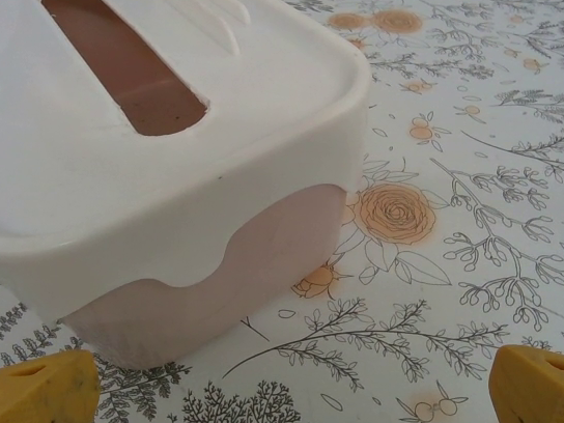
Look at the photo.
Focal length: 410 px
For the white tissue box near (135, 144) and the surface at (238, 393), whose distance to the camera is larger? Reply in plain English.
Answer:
Of the two, the white tissue box near (135, 144) and the surface at (238, 393), the farther is the surface at (238, 393).
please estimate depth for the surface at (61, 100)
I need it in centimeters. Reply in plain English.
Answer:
Seen from the camera, the surface at (61, 100) lies at a depth of 13.3cm.
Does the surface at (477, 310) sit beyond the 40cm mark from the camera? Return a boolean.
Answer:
False
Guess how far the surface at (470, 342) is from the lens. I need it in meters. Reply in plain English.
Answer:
The camera sees the surface at (470, 342) at a depth of 0.162m.
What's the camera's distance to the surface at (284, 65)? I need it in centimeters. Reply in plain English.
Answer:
The distance from the camera to the surface at (284, 65) is 13.5cm.
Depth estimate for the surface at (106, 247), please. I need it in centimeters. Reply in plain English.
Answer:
The estimated depth of the surface at (106, 247) from the camera is 9.6cm.
